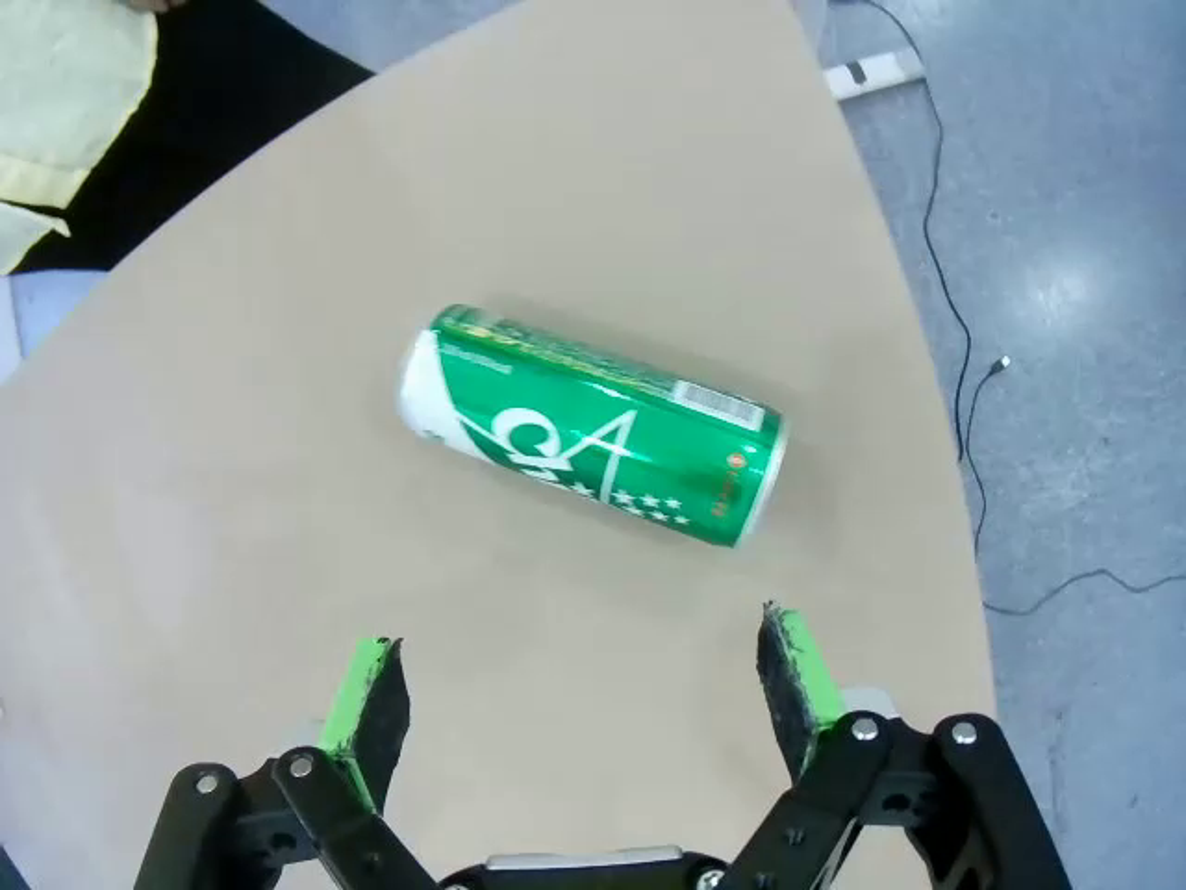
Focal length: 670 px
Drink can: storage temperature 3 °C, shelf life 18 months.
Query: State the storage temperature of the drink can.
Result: 3 °C
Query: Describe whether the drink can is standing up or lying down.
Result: The can is lying on its side.
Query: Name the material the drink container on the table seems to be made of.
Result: Thin metal
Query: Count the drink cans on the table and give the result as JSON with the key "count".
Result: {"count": 1}
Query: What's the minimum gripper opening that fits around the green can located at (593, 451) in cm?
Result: approx. 4.7 centimeters
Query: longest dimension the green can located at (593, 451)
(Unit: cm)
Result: approx. 13.0 centimeters
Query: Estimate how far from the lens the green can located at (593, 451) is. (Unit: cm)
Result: approx. 21.5 centimeters
